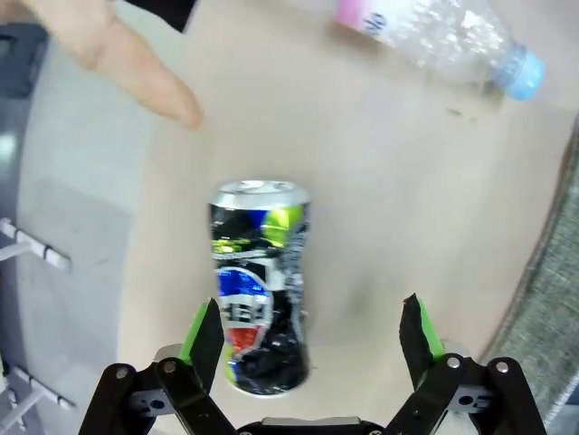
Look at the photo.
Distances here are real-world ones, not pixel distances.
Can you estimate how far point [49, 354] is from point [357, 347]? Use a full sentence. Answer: The segment joining point [357, 347] and point [49, 354] has a length of 196.7 centimeters.
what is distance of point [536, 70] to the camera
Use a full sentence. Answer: The distance between the lens and point [536, 70] is 13.0 centimeters.
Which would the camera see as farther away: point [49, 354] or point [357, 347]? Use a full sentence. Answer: Of the pair point [49, 354] and point [357, 347], the one farther out is point [49, 354].
